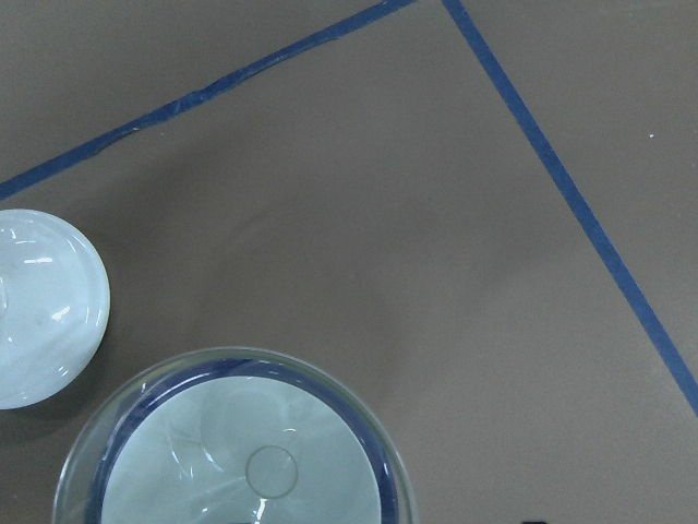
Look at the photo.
> For this image, determine the depth of the spot at pixel (496, 254). (Unit: cm) Answer in a sentence.
I'd estimate 28.8 centimeters.
> What's the camera's distance to the spot at pixel (39, 87)? (Unit: cm) Tell me briefly.
Depth: 30.8 centimeters.
> I'm wondering how far the spot at pixel (496, 254) is from the spot at pixel (40, 224). (Unit: cm) Tell me briefly.
Somewhere around 25.7 centimeters.
> Based on this photo, what's the distance between the spot at pixel (169, 182) and the spot at pixel (72, 75)? (Unit: cm) Tell me briefly.
9.4 centimeters
> Find the depth of the spot at pixel (40, 224). (Unit: cm) Tell me briefly.
Estimated at 28.3 centimeters.
> Camera distance of the spot at pixel (169, 182)? (Unit: cm) Tell me briefly.
Depth: 29.7 centimeters.
> How far would I have to move to get from the spot at pixel (524, 475) to the spot at pixel (39, 87) in a straight line? (Unit: cm) Tell me briefly.
Looks like 36.0 centimeters.
